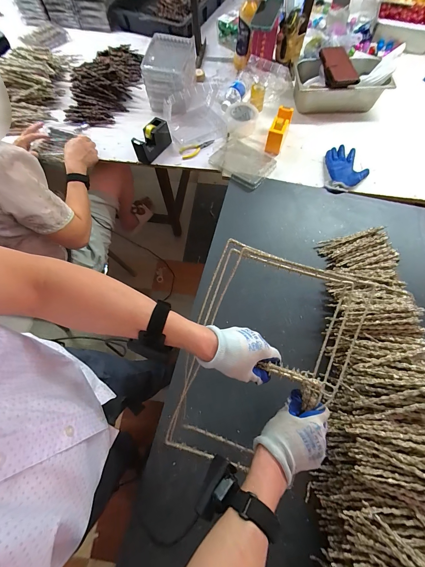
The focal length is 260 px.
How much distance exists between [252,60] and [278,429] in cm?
106.3

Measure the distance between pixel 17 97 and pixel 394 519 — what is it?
1.55 metres

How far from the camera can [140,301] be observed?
1.125ft

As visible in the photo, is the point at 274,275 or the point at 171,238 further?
the point at 171,238

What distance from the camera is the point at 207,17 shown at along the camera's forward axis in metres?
1.19

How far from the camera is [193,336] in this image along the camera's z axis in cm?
35.3

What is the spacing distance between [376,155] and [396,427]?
0.81m

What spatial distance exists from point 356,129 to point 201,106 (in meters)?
0.55

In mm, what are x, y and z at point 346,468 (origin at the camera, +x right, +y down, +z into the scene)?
(245, 339, 468)

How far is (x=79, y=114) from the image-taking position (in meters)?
0.92

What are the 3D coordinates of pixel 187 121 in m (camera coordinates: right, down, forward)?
(-0.093, -0.592, 0.936)

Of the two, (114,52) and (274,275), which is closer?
(274,275)

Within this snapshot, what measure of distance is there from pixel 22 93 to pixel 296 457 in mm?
1356

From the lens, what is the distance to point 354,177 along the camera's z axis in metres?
0.80

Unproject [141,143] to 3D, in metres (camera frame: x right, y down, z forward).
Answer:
(-0.221, -0.436, 0.798)

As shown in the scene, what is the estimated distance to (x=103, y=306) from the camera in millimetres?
315

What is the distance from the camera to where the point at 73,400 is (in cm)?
33.2

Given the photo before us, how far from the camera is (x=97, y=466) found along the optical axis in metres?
0.34

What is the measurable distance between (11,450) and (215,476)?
256 millimetres

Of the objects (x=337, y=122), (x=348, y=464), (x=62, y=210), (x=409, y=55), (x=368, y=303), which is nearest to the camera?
(x=348, y=464)

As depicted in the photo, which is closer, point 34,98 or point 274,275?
point 274,275

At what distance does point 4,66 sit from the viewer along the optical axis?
2.868 ft

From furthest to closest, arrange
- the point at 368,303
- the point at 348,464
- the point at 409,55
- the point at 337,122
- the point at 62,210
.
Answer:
the point at 409,55, the point at 337,122, the point at 62,210, the point at 368,303, the point at 348,464
